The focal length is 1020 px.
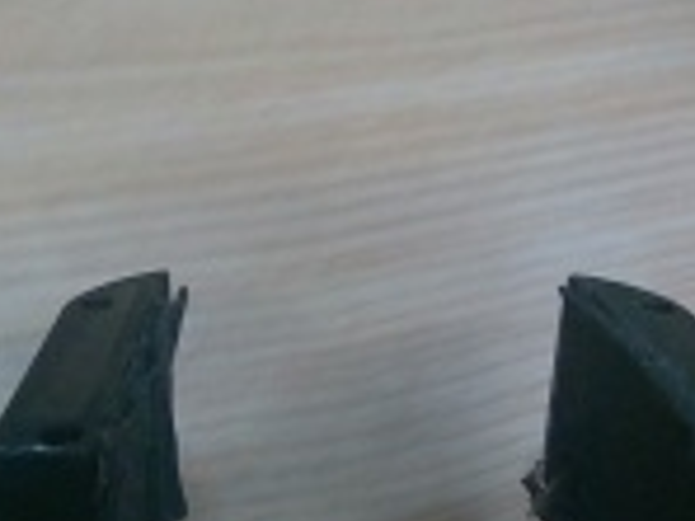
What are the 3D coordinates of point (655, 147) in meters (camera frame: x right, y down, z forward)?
(0.042, -0.015, 0.147)

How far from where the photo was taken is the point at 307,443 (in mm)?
118

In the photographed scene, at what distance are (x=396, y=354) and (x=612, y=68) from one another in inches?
2.29

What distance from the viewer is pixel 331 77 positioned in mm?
145

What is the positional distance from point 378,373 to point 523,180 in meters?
0.036

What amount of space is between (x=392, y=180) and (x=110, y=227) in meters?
0.038

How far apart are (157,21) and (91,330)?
7.2 cm

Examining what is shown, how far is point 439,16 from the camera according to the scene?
0.504 feet

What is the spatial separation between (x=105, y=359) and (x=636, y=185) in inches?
3.39

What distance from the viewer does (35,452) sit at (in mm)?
70

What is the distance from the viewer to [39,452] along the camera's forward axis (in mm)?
70

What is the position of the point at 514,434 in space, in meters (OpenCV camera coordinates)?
(0.020, 0.021, 0.122)

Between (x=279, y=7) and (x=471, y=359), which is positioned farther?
(x=279, y=7)

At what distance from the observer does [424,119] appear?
14.3cm

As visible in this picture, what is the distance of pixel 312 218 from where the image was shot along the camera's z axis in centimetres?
13.3

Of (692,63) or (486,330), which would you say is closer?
(486,330)

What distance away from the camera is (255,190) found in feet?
0.440

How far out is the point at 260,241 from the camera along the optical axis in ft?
0.427

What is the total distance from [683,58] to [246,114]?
0.216 feet

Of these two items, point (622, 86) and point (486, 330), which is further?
point (622, 86)

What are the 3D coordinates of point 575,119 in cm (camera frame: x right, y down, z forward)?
(3.2, -1.9, 14.7)
